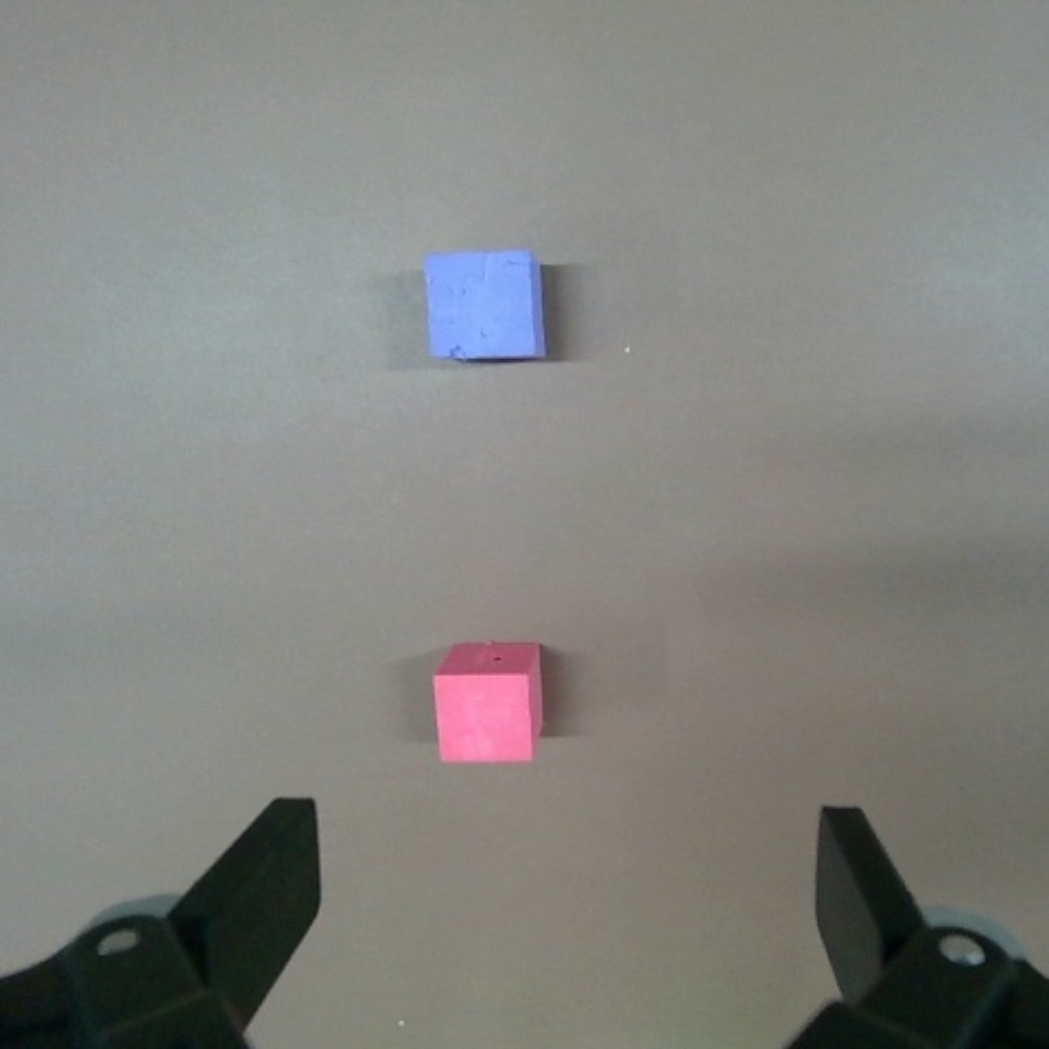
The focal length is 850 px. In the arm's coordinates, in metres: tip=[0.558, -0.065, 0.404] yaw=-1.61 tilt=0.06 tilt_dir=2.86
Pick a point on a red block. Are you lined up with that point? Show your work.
Red block: pixel (488, 682)
Spot straight below the gripper: (617, 535)
Gap right in the picture ≈ -0.082 m
Gap up in the picture ≈ -0.083 m
Picture right, in the arm's axes = (cos(yaw), sin(yaw)) = (cos(-1.61), sin(-1.61)) = (-0.039, -0.999)
Picture up, in the arm's axes = (-sin(yaw), cos(yaw)) = (0.999, -0.039)
Move = gap right · picture right + gap up · picture up = -0.082 · (-0.039, -0.999) + (-0.083) · (0.999, -0.039) = (-0.080, 0.085) m
Target = tip + move = (0.558, -0.065) + (-0.080, 0.085) = (0.478, 0.020) m
Distance to move = √((-0.080)² + 0.085²) = 0.117 m
Lined up (within 0.02 m)? 0.117 ≥ 0.02, so no
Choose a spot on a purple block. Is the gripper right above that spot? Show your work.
Purple block: pixel (481, 293)
Spot straight below the gripper: (617, 535)
Gap right in the picture ≈ -0.073 m
Gap up in the picture ≈ 0.151 m
Picture right, in the arm's axes = (cos(yaw), sin(yaw)) = (cos(-1.61), sin(-1.61)) = (-0.039, -0.999)
Picture up, in the arm's axes = (-sin(yaw), cos(yaw)) = (0.999, -0.039)
Move = gap right · picture right + gap up · picture up = -0.073 · (-0.039, -0.999) + 0.151 · (0.999, -0.039) = (0.154, 0.067) m
Target = tip + move = (0.558, -0.065) + (0.154, 0.067) = (0.712, 0.002) m
Distance to move = √(0.154² + 0.067²) = 0.168 m
Lined up (within 0.02 m)? 0.168 ≥ 0.02, so no
